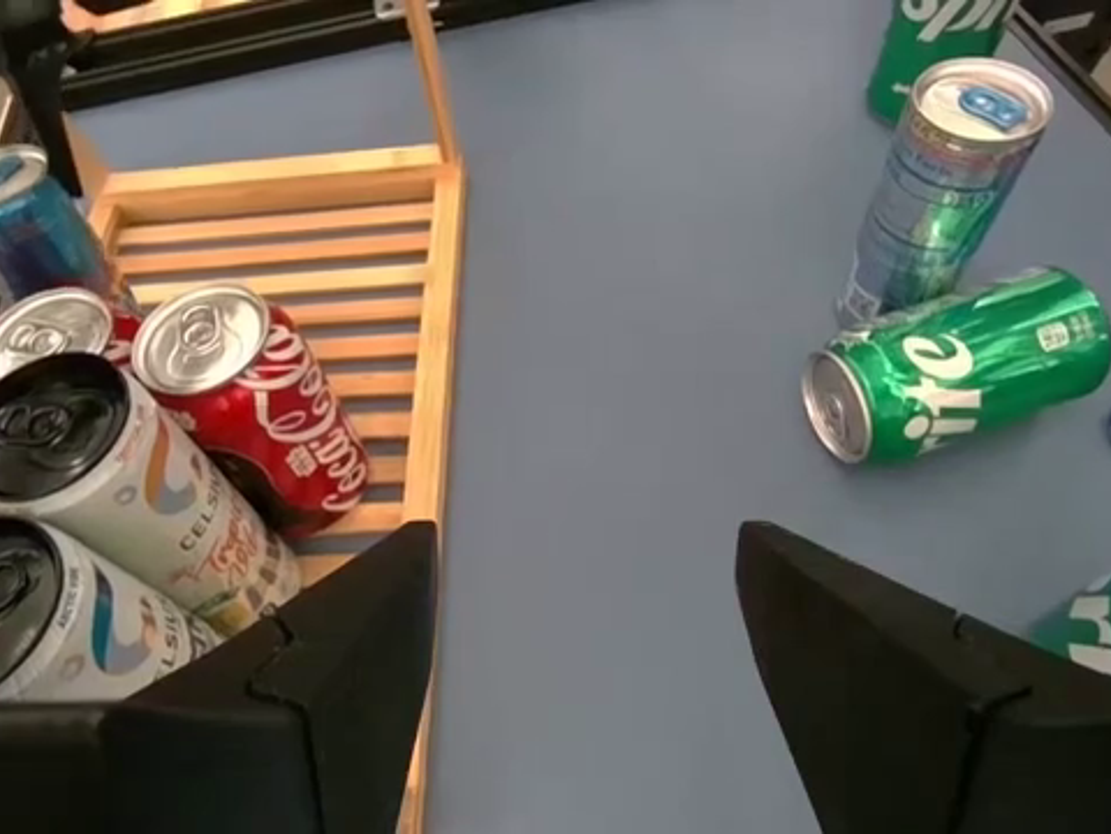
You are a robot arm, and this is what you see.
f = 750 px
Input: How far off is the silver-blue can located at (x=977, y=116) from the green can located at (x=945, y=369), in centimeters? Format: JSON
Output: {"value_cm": 10.2}
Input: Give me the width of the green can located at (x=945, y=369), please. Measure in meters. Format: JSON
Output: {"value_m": 0.061}
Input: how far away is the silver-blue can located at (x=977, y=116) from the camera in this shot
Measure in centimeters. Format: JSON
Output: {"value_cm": 29.7}
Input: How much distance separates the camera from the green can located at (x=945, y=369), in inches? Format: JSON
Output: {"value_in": 12.6}
